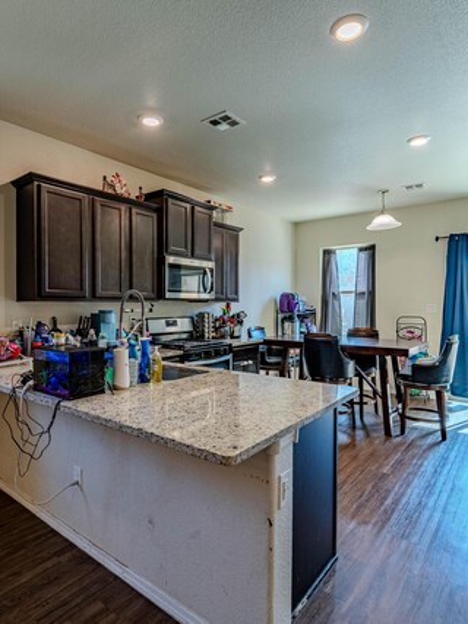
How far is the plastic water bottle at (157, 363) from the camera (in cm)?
205.7
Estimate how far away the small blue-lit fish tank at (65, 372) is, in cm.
168.7
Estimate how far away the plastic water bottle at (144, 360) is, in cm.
204.1
